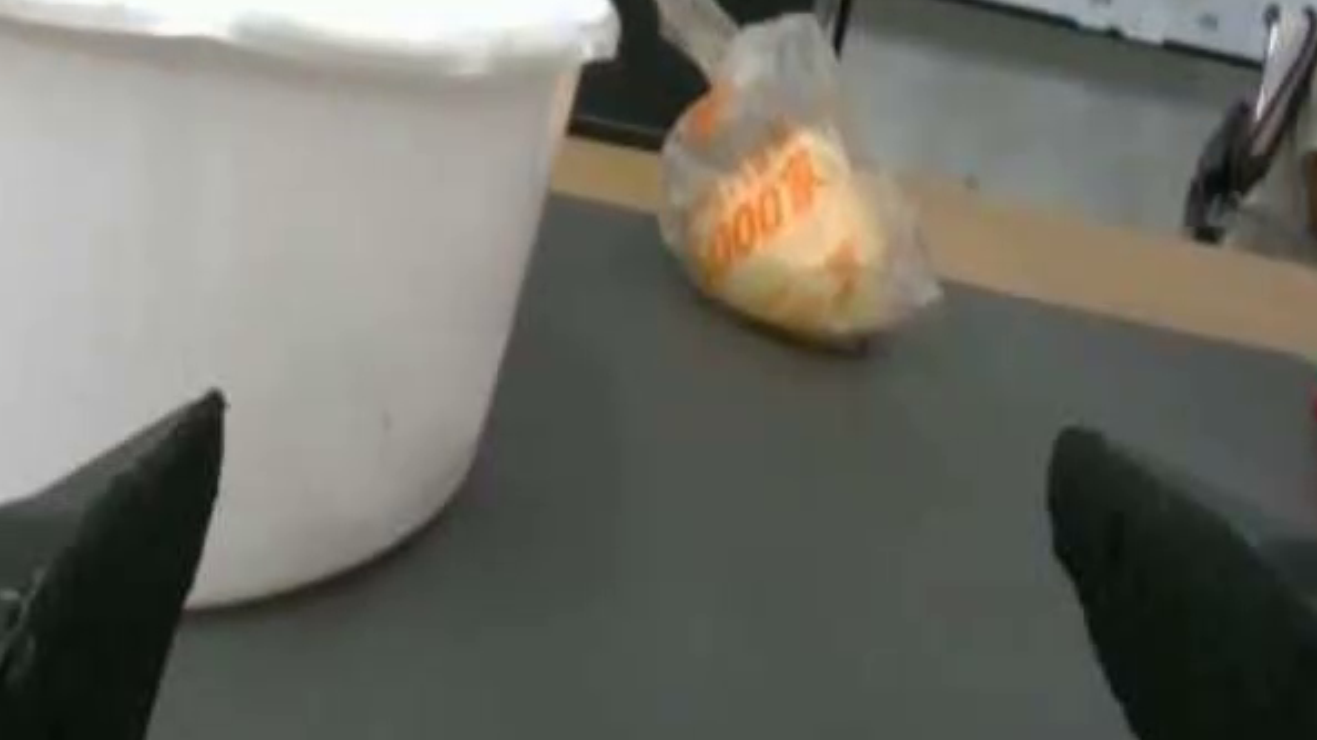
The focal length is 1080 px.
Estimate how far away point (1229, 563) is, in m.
0.097
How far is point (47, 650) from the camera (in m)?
0.088
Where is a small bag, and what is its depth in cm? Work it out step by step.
Position in the image: (785, 227)
Edges: (668, 194), (843, 102)
Span in pixels = √((843 - 668)² + (194 - 102)²) = 198 px
Physical span ≈ 7.2 cm
Distance from the camera = focal length · physical span / span in pixels = 1080 · 7.2 / 198 = 39.3 cm
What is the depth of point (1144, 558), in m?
0.110
